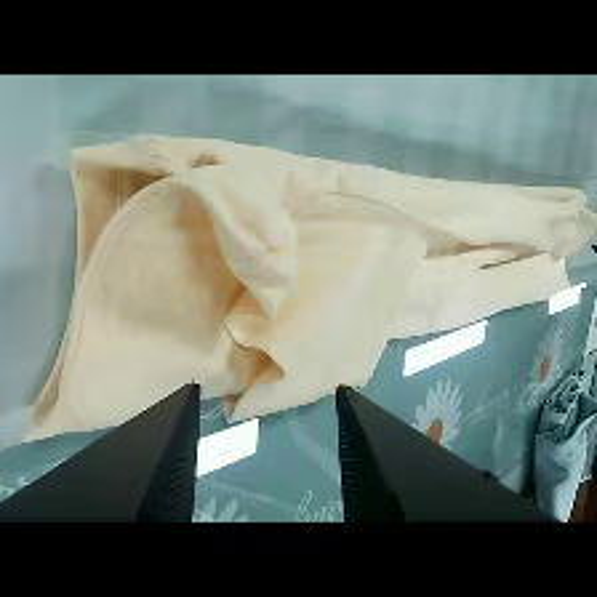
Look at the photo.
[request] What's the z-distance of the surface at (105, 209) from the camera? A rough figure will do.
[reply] 28 centimetres
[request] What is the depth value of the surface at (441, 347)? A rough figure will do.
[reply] 58 centimetres
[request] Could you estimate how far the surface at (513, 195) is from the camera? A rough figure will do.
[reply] 59 centimetres
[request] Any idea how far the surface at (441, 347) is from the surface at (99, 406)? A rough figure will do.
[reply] 36 centimetres
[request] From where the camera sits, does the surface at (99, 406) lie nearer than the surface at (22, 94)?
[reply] no
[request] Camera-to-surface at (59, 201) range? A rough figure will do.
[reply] 26 centimetres
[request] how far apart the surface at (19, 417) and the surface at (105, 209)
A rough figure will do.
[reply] 10 centimetres
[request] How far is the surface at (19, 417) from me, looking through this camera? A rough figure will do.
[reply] 27 centimetres
